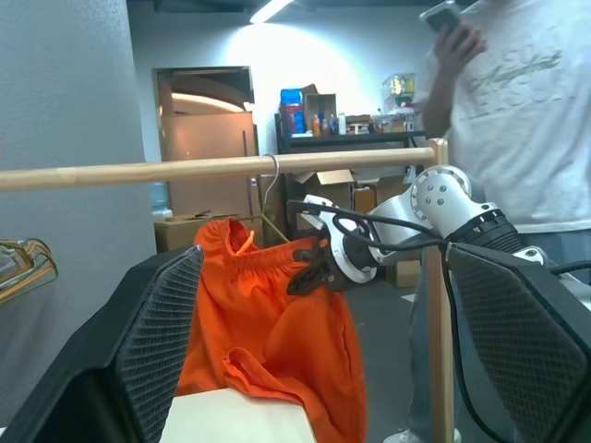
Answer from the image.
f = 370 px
Between the spot at pixel (69, 177) and the grey T-shirt @ (517, 101), the one that lies farther from the camera is the grey T-shirt @ (517, 101).
From the lens, the spot at pixel (443, 48) is about 78.6 cm away.
The spot at pixel (547, 332) has a depth from the camera of 6.5 cm.
